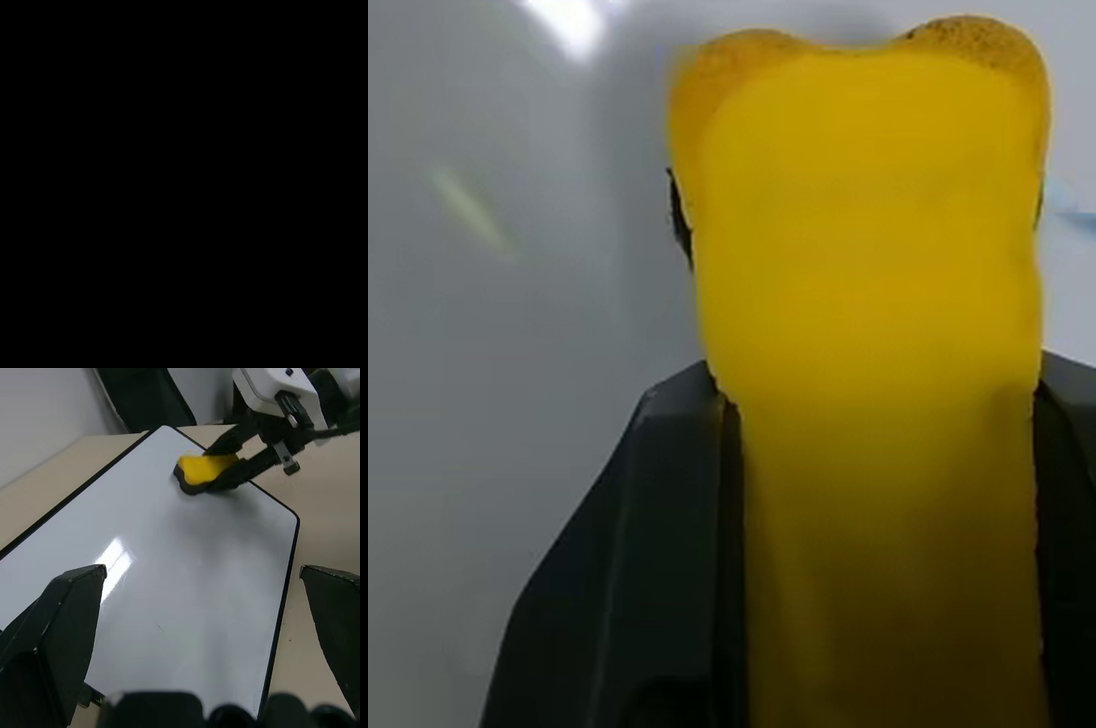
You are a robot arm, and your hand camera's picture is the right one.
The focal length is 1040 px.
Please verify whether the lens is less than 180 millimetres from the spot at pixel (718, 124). yep
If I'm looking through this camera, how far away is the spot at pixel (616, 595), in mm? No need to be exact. 68 millimetres
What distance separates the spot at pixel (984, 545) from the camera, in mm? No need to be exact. 85 millimetres
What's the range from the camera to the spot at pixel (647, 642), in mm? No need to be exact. 65 millimetres
